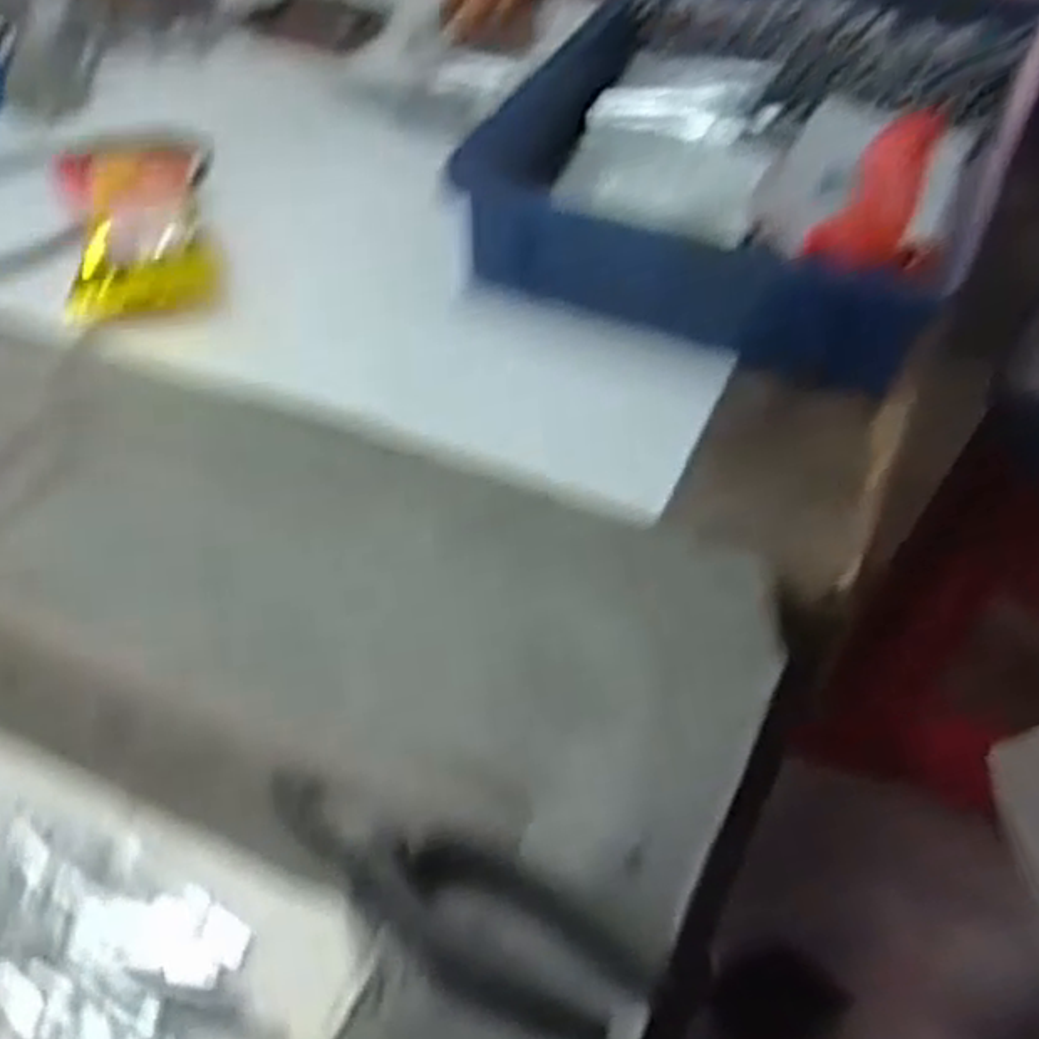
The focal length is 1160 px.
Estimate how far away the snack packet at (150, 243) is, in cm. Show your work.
Opposite edges: (139, 140), (139, 319)
Real size ≈ 11.0 cm
Size in the image = 319 − 140 = 179 px
Depth = focal length × real size ÷ size in the image = 1160 × 11.0 ÷ 179 = 71.3 cm
